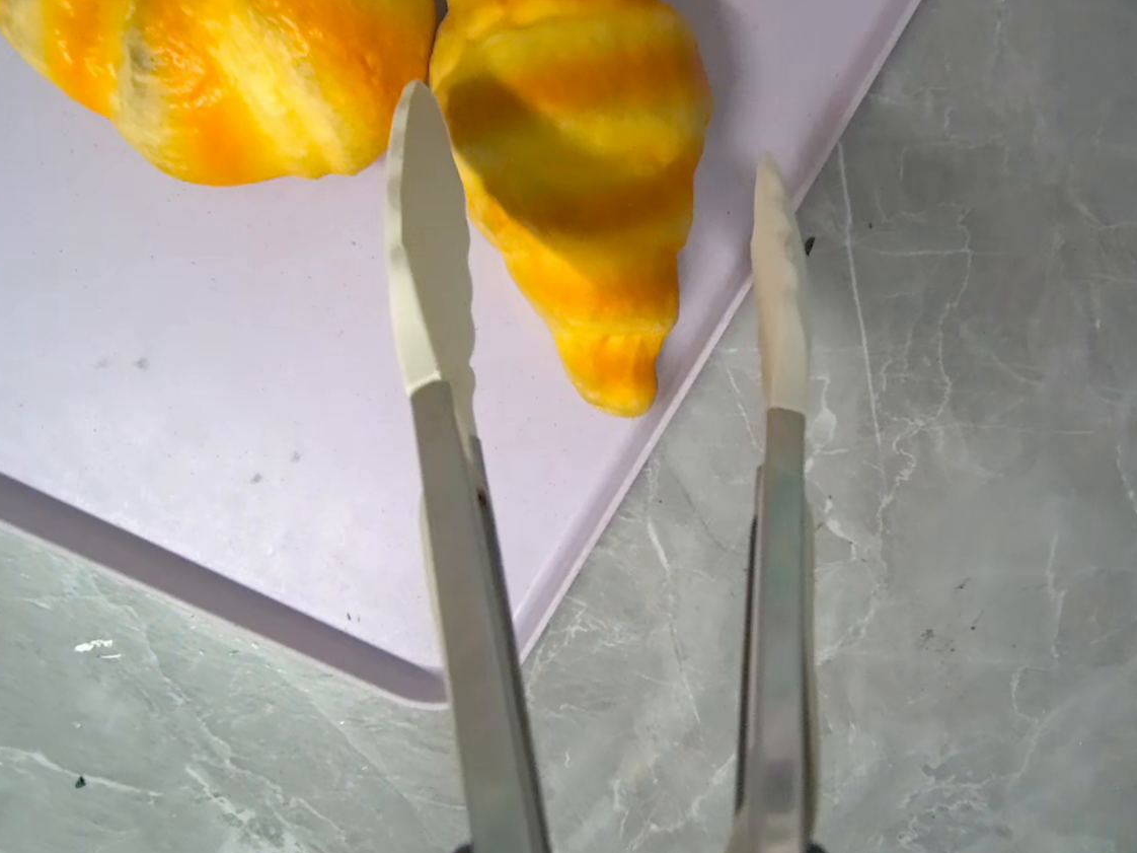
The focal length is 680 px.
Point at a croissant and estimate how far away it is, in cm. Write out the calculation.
Location: (233, 25)
Endpoints: (10, 43), (430, 43)
Apparent size = 430 − 10 = 420 px
True size ≈ 10.0 cm
Depth = focal length × true size ÷ apparent size = 680 × 10.0 ÷ 420 = 16.2 cm
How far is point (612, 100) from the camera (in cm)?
17.5
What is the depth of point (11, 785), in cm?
24.5
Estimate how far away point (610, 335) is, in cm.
20.8
